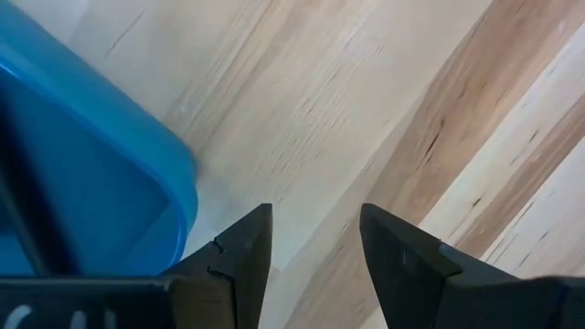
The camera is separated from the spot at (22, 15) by 11.2 centimeters.
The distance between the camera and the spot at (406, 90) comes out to 14.0 centimeters.
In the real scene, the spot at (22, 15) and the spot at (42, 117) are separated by 3.8 centimeters, point to point.
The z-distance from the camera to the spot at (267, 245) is 9.1 centimeters.
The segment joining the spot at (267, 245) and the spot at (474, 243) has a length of 13.1 centimeters.
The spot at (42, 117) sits 12.2 centimeters from the camera.
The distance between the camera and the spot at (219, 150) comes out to 13.5 centimeters.
